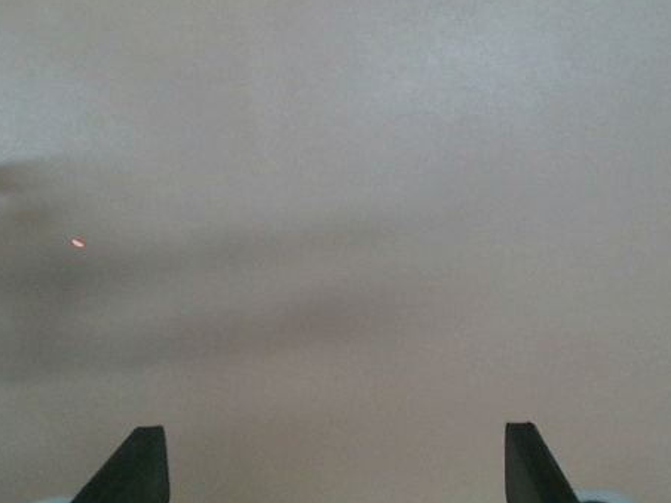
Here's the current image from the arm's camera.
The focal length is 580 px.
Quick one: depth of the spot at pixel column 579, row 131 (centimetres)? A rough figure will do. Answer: 61
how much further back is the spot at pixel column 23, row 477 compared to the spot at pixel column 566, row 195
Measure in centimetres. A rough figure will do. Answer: 15
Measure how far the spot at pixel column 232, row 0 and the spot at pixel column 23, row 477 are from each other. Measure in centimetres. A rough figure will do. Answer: 65
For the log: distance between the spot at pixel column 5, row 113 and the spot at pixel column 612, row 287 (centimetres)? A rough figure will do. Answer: 73
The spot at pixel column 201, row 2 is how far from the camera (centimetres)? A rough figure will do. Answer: 63
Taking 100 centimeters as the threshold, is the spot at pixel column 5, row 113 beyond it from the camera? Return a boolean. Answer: False
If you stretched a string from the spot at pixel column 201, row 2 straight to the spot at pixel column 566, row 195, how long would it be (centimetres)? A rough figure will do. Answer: 46
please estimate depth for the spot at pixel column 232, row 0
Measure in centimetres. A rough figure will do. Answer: 62
